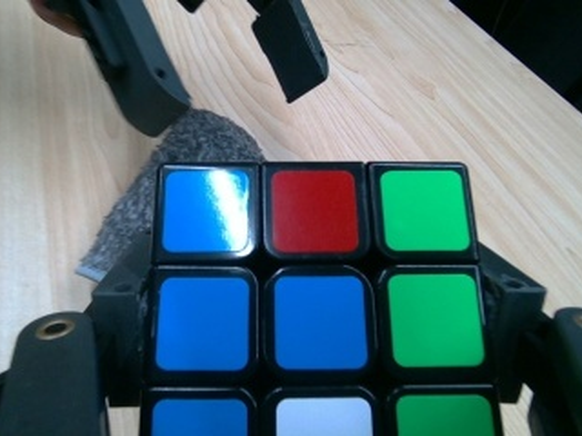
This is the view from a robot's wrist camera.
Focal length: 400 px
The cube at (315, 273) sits 75mm from the camera.
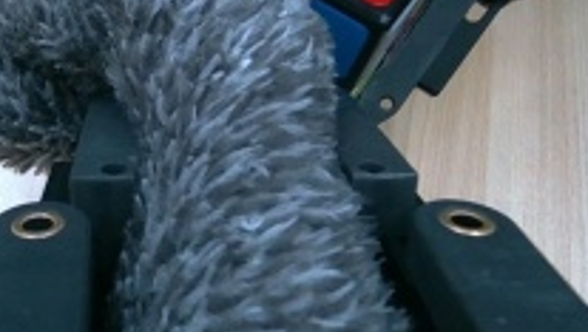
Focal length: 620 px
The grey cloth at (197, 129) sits 77mm from the camera.
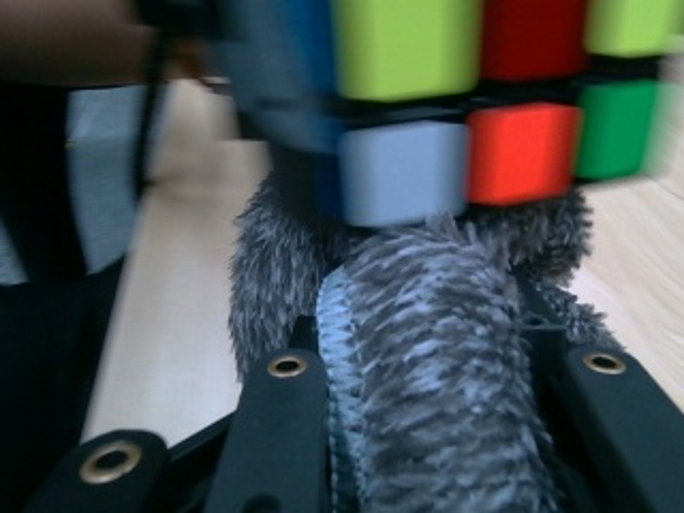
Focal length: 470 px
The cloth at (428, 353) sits 64mm from the camera.
